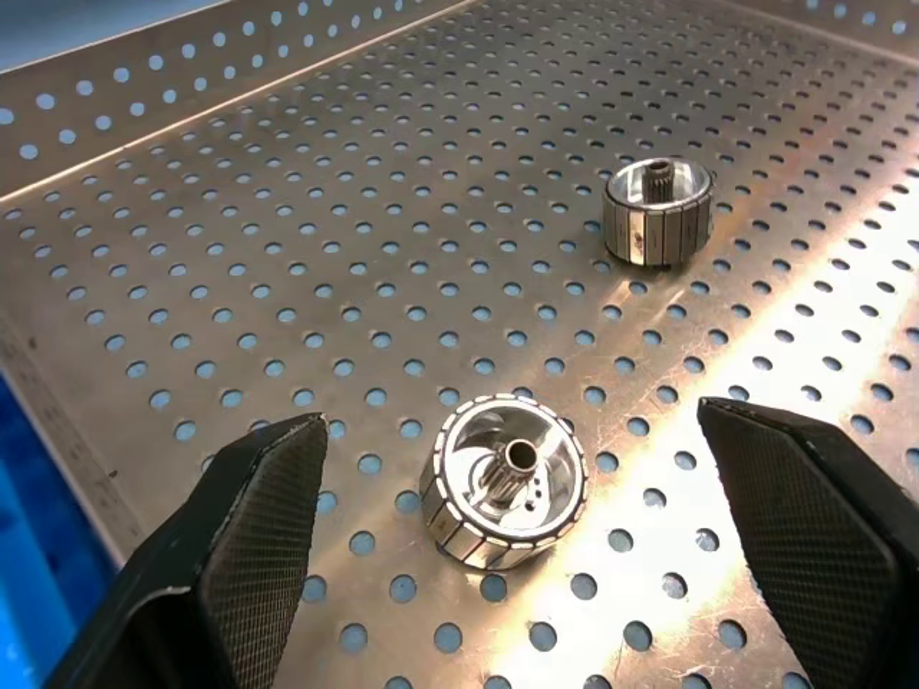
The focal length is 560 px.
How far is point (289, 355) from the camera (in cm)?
17.8
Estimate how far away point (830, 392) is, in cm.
17.0
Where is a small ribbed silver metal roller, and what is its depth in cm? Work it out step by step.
Pixel: (658, 197)
Opposite edges: (603, 211), (710, 211)
Size in pixels = 710 - 603 = 107 px
Actual size ≈ 3.5 cm
Depth = focal length × actual size / size in pixels = 560 × 3.5 / 107 = 18.3 cm
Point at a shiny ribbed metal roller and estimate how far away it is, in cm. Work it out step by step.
Pixel: (506, 470)
Opposite edges: (427, 526), (571, 433)
Size in pixels = √((571 - 427)² + (526 - 433)²) = 171 px
Actual size ≈ 4.2 cm
Depth = focal length × actual size / size in pixels = 560 × 4.2 / 171 = 13.8 cm
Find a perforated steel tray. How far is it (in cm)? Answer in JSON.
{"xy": [362, 243], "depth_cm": 20.9}
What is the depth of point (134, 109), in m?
0.249
